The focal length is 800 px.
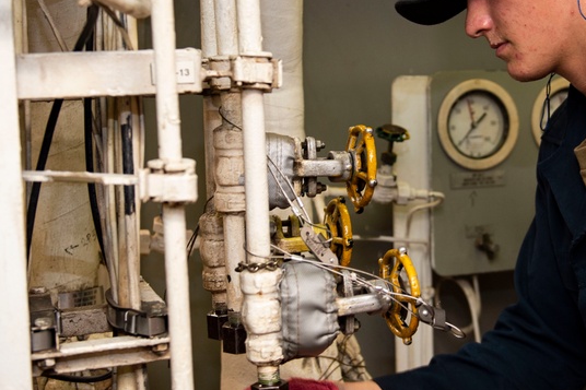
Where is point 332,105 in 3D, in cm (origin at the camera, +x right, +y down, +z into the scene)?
(10, -22, 190)

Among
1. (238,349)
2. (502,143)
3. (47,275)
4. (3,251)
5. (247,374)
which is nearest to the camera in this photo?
(3,251)

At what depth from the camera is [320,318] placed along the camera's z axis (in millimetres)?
1003

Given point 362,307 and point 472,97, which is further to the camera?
point 472,97

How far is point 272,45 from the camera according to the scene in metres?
1.39

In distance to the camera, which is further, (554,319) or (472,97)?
(472,97)

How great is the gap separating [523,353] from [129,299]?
2.22 ft

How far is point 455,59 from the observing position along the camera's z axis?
195cm

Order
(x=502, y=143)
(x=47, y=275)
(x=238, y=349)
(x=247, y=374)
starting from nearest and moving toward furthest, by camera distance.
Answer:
(x=238, y=349) → (x=47, y=275) → (x=247, y=374) → (x=502, y=143)

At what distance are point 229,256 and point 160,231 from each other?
10.7 inches

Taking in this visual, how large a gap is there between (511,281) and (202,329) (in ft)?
2.63

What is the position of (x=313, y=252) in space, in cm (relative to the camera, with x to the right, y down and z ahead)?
(3, 8, 109)

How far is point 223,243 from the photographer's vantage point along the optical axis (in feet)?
3.55

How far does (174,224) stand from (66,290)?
1.32 ft

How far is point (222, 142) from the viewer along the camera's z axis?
1030 mm

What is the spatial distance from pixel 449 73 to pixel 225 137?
0.84 metres

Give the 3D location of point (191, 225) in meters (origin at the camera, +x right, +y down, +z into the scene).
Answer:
(-0.23, 0.07, 1.83)

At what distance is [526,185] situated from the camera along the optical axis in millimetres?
1805

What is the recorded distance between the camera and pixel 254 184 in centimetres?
96

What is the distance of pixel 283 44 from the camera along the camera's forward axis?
1.39 meters

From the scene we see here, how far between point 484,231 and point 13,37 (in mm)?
1198

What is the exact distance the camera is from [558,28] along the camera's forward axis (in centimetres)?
106

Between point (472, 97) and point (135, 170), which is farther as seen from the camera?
point (472, 97)
